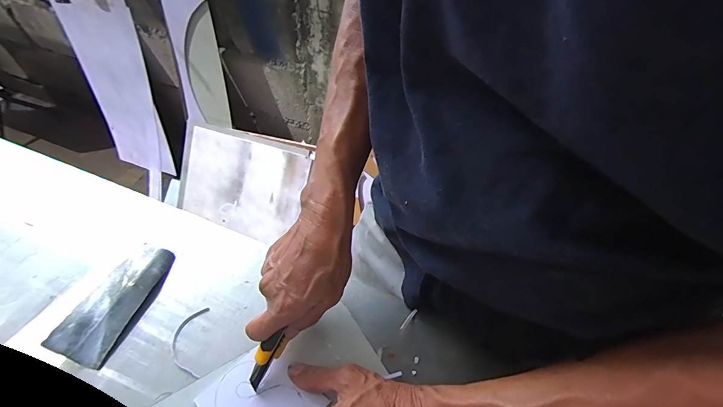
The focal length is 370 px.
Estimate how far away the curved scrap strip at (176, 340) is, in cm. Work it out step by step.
Edge pixels: (207, 307), (196, 378)
Real size ≈ 7.4 cm
Apparent size = sqrt((207 - 196)^2 + (378 - 307)^2) = 72 px
Depth = focal length * real size / apparent size = 370 * 7.4 / 72 = 38.0 cm
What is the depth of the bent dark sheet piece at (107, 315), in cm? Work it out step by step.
Edge pixels: (151, 246), (67, 358)
Real size ≈ 15.2 cm
Apparent size = sqrt((151 - 67)^2 + (358 - 246)^2) = 140 px
Depth = focal length * real size / apparent size = 370 * 15.2 / 140 = 40.2 cm
